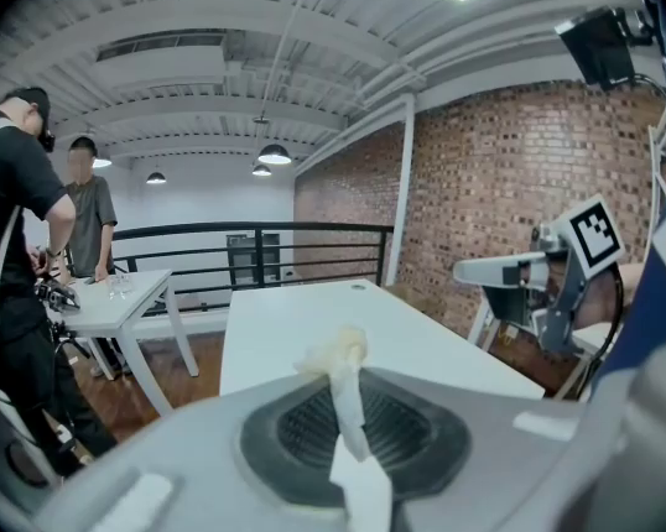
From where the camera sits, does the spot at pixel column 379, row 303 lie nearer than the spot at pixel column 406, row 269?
yep
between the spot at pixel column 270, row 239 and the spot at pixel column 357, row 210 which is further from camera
spot at pixel column 270, row 239
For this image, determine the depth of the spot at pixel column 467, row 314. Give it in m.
1.38
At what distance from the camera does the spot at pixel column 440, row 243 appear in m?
1.60
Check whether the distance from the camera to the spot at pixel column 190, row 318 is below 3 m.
yep
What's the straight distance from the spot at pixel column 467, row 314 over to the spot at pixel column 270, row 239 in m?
4.96
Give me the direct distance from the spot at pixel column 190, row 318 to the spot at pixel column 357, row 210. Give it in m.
2.45
